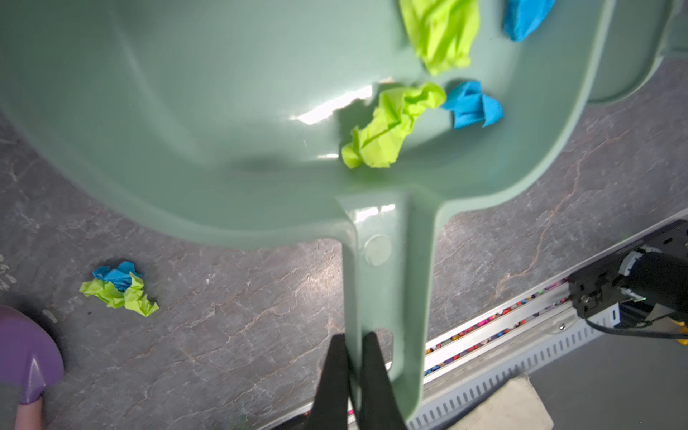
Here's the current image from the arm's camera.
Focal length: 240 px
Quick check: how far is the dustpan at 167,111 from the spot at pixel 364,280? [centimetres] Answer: around 7.2 cm
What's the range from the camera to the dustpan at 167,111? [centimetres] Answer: around 6.4 cm
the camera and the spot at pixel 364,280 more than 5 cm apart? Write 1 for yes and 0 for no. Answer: 1
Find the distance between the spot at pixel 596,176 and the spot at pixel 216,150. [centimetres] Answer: around 44.7 cm
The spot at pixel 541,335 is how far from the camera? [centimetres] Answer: around 35.9 cm
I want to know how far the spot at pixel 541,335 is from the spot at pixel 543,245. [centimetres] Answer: around 13.4 cm
